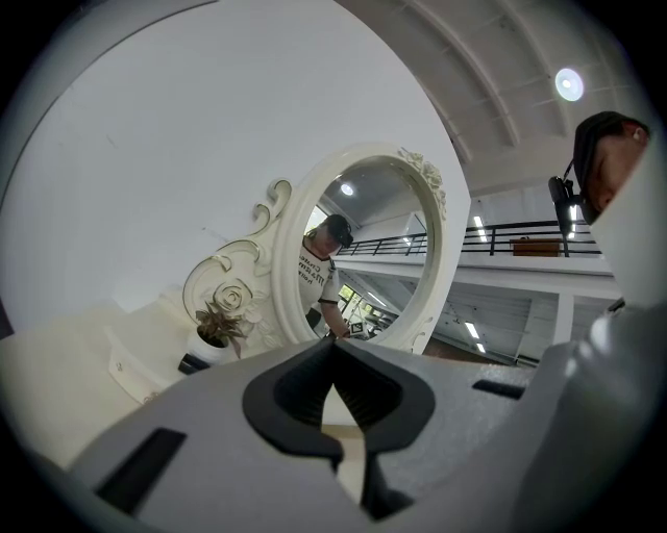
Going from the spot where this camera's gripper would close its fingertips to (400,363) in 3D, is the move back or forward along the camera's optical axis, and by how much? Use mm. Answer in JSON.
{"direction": "back", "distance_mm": 41}

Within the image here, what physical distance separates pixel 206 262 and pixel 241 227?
0.304 ft

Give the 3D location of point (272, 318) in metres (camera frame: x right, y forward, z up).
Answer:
(-0.114, 0.274, -0.106)

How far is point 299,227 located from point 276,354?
230 mm

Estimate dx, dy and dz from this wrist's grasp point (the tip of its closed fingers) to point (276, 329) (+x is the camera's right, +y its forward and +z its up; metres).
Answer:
(-0.116, 0.167, -0.077)

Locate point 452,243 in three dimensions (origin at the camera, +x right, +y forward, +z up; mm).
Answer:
(559, 627, 87)

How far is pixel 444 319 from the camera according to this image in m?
4.14

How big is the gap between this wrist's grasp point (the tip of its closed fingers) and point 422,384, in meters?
0.07

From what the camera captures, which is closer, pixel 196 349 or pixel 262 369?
pixel 262 369

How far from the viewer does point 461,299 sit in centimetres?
294.5

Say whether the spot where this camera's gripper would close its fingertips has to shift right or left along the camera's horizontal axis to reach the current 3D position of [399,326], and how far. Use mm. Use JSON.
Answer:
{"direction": "right", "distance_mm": 201}

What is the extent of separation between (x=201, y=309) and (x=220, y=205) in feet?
0.64

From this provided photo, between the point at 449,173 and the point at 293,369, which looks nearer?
the point at 293,369

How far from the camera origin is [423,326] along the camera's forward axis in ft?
1.53

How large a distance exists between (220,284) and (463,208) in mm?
1103

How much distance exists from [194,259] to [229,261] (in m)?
0.08

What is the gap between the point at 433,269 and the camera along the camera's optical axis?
507 mm

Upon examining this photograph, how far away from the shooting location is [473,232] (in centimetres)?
269.1

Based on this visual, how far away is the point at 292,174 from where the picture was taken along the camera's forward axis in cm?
30.0

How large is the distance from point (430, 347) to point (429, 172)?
6.96m

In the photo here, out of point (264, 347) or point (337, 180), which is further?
point (337, 180)

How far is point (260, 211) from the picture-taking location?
0.26 metres

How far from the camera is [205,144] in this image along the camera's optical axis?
21.2cm

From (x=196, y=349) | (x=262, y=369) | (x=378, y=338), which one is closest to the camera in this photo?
(x=262, y=369)

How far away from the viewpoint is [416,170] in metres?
0.43

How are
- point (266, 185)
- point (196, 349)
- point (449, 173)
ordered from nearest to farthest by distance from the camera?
point (196, 349), point (266, 185), point (449, 173)

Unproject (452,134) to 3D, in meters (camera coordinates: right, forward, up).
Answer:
(3.091, 2.781, 3.292)
